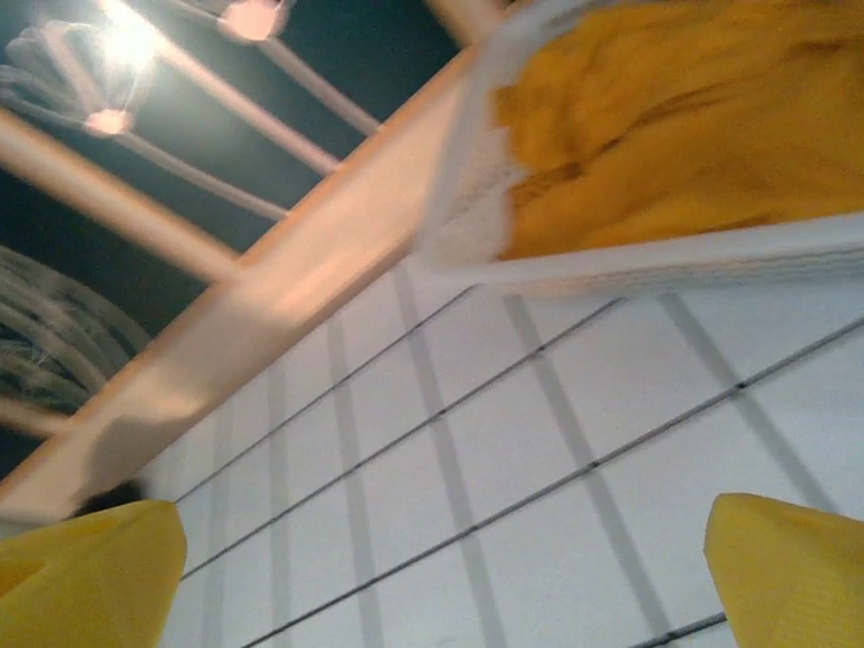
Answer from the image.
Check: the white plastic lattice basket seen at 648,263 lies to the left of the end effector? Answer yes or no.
no

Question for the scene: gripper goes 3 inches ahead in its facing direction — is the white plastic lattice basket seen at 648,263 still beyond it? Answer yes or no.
yes

